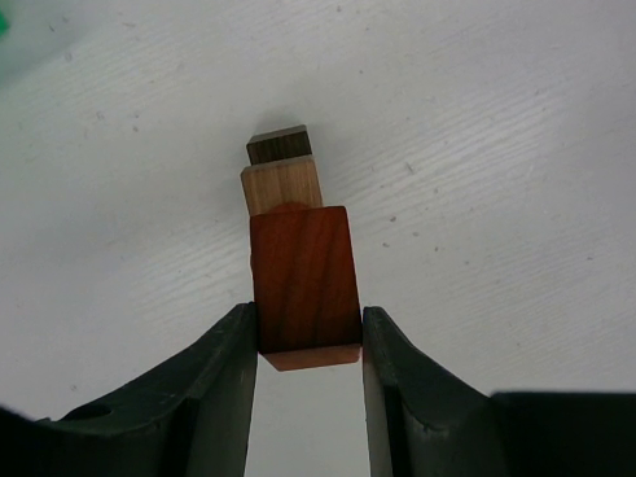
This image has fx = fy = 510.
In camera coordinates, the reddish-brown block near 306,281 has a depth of 6 inches.
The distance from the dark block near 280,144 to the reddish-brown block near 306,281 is 4 inches.
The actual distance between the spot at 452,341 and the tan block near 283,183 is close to 7 inches.
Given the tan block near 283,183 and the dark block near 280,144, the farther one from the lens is the dark block.
